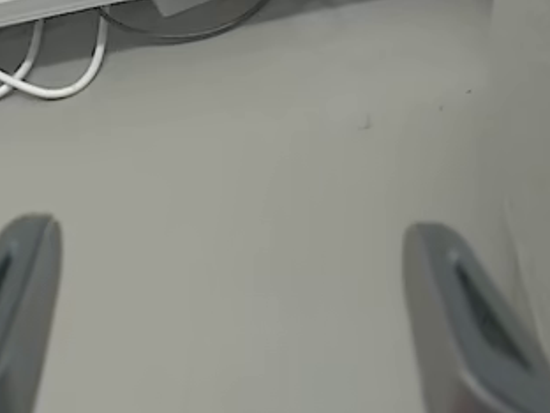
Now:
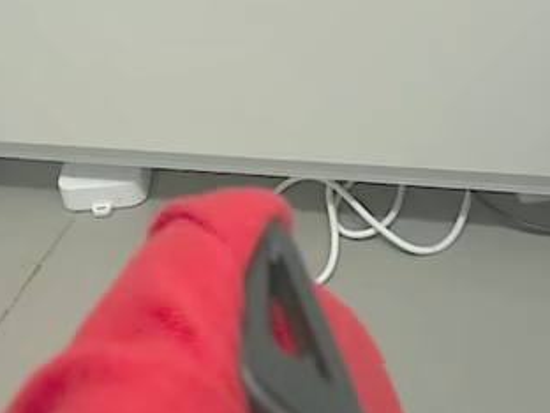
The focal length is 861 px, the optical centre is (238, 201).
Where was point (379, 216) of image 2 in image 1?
[12, 70]
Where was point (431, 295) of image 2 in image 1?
[76, 135]
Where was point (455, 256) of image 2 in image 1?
[100, 90]
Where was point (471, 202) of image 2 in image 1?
[107, 25]
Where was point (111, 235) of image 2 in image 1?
out of view
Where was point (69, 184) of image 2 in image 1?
out of view
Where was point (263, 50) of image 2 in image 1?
out of view
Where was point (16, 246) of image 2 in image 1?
out of view
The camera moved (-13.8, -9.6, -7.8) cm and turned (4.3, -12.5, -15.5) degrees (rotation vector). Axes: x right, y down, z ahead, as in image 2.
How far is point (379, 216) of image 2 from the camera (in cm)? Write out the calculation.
In image 1: (12, 70)
Lens distortion: small
Without the rotation = (12, 70) rotated by (-4.3, 12.5, 15.5) degrees = (237, 109)
Disparity in x = 237 - 379 = -142 px
Pixels from centre = 237 - 238 = -1 px
Depth = (focal length * move right - pixels from centre * move ahead) / disparity = (861 * (-13.8) - (-1) * (-7.8)) / (-142) = (-11881.8 - 7.8) / (-142) = -11889.6 / (-142) = 83.7 cm
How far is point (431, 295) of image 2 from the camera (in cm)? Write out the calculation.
In image 1: (76, 135)
Lens distortion: small
Without the rotation = (76, 135) rotated by (-4.3, 12.5, 15.5) degrees = (278, 185)
Disparity in x = 278 - 431 = -153 px
Pixels from centre = 278 - 238 = 40 px
Depth = (focal length * move right - pixels from centre * move ahead) / disparity = (861 * (-13.8) - 40 * (-7.8)) / (-153) = (-11881.8 - (-312)) / (-153) = -11569.8 / (-153) = 75.6 cm
